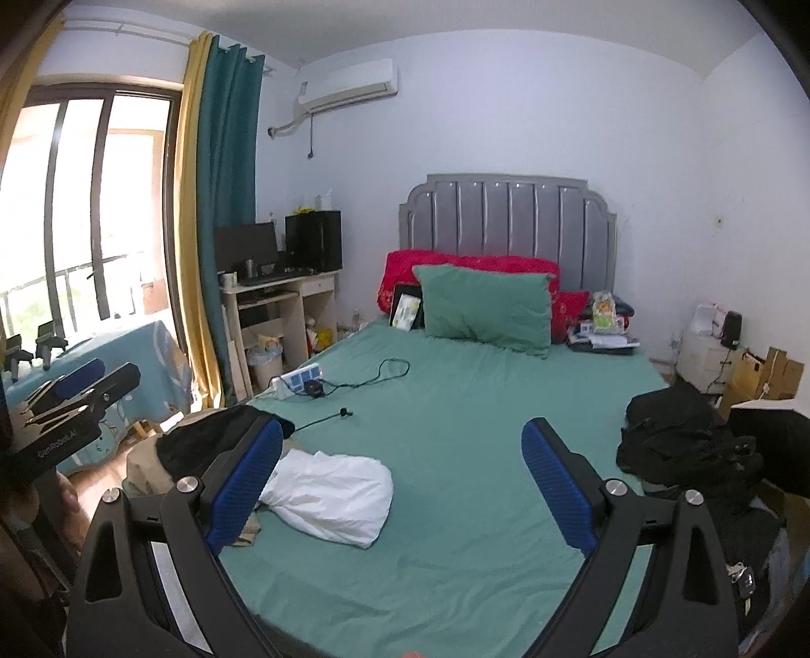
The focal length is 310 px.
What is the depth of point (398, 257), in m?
1.774
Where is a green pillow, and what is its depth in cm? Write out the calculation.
Pixel: (499, 309)
Opposite edges: (478, 341), (484, 272)
Size in pixels = √((484 - 478)² + (341 - 272)²) = 69 px
Real size ≈ 32.3 cm
Depth = focal length × real size / size in pixels = 310 × 32.3 / 69 = 145.1 cm
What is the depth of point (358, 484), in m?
0.542
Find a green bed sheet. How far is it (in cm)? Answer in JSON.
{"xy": [468, 567], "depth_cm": 40.5}
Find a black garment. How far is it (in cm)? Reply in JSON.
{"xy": [190, 448], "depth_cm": 53.3}
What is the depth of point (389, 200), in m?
2.072
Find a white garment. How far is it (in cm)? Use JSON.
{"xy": [338, 496], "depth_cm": 51.7}
